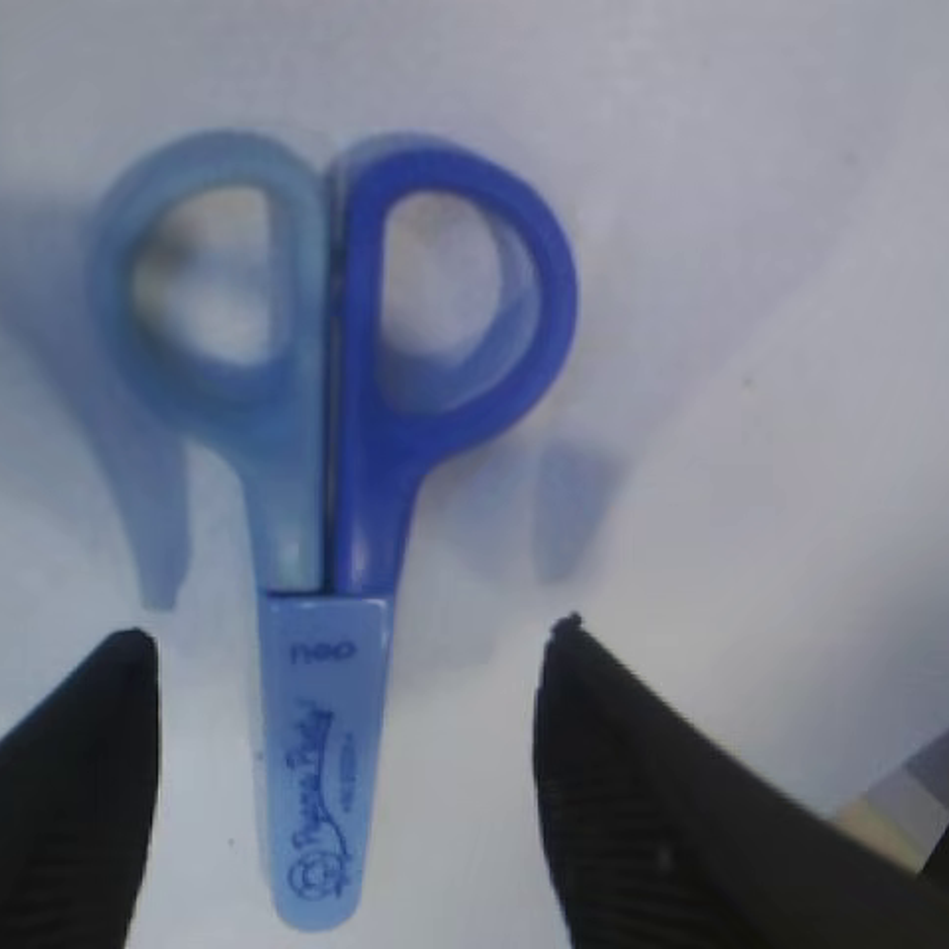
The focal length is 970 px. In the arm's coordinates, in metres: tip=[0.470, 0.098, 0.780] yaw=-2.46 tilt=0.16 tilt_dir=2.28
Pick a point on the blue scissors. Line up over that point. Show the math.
Blue scissors: at (335, 495)
Where the gripper would land: (349, 666)
Offset right in the picture ≈ -0.002 m
Offset up in the picture ≈ 0.025 m
Picture right, in the arm's axes = (cos(yaw), sin(yaw)) = (cos(-2.46), sin(-2.46)) = (-0.777, -0.630)
Picture up, in the arm's axes = (-sin(yaw), cos(yaw)) = (0.630, -0.777)
Move = offset right · picture right + offset up · picture up = -0.002 · (-0.777, -0.630) + 0.025 · (0.630, -0.777) = (0.017, -0.018) m
Target = tip + move = (0.470, 0.098) + (0.017, -0.018) = (0.487, 0.080) m
Distance to move = √(0.017² + (-0.018)²) = 0.025 m
Lined up to begin with (within 0.02 m)? 0.025 ≥ 0.02, so no
